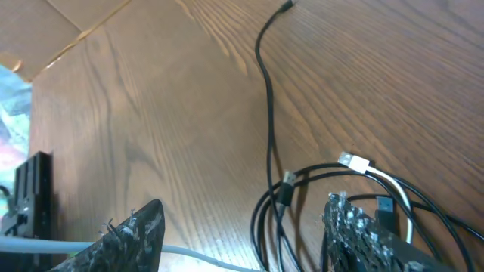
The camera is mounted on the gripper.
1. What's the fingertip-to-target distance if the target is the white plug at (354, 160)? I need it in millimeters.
approx. 192 mm
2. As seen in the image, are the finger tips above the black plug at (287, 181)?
no
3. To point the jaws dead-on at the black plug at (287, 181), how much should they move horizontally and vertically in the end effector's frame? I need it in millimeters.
right 49 mm and down 78 mm
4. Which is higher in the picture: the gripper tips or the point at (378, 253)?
the gripper tips
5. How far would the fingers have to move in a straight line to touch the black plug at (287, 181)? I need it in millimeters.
approx. 167 mm
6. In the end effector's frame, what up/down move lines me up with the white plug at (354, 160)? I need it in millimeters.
down 55 mm
